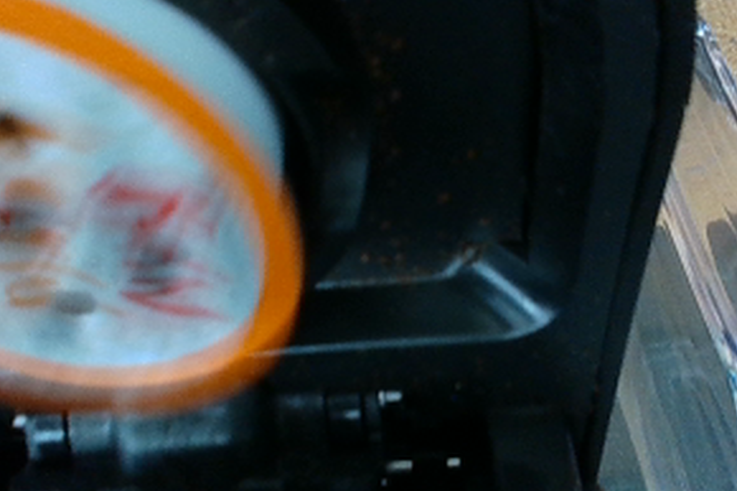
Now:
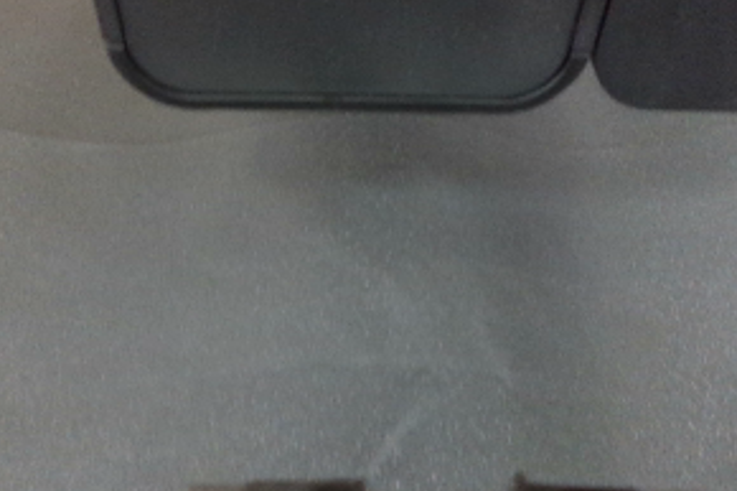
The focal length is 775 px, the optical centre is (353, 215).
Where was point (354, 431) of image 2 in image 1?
out of view
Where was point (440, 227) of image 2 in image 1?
out of view
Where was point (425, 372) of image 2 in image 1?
out of view
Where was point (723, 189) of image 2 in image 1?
out of view
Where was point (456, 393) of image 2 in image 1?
out of view
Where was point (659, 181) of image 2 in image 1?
out of view
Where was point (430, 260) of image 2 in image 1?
out of view
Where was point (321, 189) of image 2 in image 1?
out of view
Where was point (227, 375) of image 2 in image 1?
out of view
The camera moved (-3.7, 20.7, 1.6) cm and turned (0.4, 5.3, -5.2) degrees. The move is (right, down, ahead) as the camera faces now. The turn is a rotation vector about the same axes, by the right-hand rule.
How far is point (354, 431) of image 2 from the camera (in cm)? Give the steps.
Match in image 1: out of view, so can't triangulate
Depth by eye ≈ 24.0 cm
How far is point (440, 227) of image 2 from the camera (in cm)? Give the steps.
Match in image 1: out of view, so can't triangulate
Depth by eye ≈ 30.7 cm
